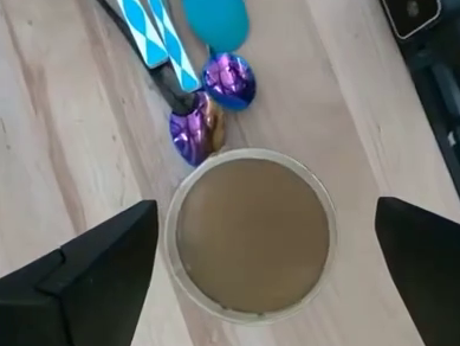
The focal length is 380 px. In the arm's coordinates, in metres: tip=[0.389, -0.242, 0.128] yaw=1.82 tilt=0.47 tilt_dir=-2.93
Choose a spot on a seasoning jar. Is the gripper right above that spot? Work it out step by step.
Seasoning jar: pixel (251, 231)
Going straight down, the gripper lands at: (260, 208)
Error right in the picture ≈ -0.003 m
Error up in the picture ≈ -0.008 m
Picture right, in the arm's axes = (cos(yaw), sin(yaw)) = (cos(1.82), sin(1.82)) = (-0.247, 0.969)
Picture up, in the arm's axes = (-sin(yaw), cos(yaw)) = (-0.969, -0.247)
Move = error right × picture right + error up × picture up = -0.003 × (-0.247, 0.969) + (-0.008) × (-0.969, -0.247) = (0.008, -0.001) m
New position = tip + move = (0.389, -0.242) + (0.008, -0.001) = (0.397, -0.243) m
Distance to move = √(0.008² + (-0.001)²) = 0.008 m
Lined up (within 0.02 m)? 0.008 < 0.02, so yes
